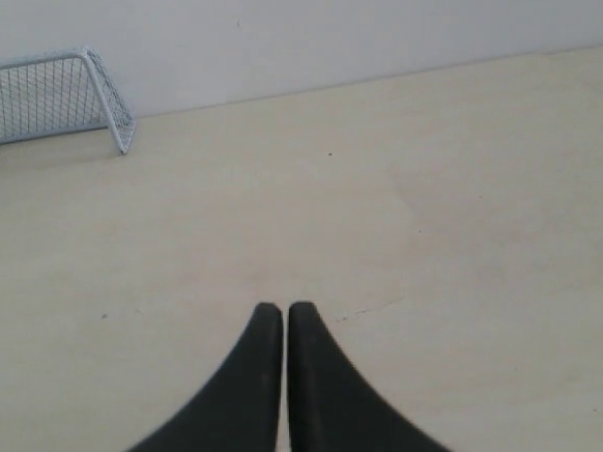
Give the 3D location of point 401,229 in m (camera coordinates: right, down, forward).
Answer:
(0.081, 0.003, 0.418)

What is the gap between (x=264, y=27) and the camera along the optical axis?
60.3cm

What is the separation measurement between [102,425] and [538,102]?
0.520m

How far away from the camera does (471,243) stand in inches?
15.55

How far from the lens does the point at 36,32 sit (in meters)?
0.584

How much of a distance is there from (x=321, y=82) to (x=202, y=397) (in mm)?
618

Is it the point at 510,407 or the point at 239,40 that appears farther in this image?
the point at 239,40

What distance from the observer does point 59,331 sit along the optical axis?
37.6 cm

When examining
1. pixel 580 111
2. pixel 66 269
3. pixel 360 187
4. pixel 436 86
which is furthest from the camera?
pixel 436 86

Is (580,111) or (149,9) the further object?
(149,9)

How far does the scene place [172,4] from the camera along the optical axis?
0.577m

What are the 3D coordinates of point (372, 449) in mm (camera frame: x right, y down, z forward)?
(9, 27, 65)

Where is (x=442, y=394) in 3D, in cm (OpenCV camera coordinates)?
(8.0, 9.5, 29.8)

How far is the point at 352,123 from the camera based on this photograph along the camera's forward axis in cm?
57.8

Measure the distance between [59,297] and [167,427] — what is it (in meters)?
0.379

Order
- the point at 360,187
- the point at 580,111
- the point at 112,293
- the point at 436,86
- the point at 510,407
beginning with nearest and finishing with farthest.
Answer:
the point at 510,407 < the point at 112,293 < the point at 360,187 < the point at 580,111 < the point at 436,86

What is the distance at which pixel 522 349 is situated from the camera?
0.315m

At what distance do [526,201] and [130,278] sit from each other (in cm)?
33.0

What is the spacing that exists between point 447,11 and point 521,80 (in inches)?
4.77

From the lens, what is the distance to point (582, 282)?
1.150 ft

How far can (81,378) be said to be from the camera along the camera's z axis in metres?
0.339

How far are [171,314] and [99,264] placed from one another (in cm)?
9.9

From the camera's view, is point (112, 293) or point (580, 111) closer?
point (112, 293)
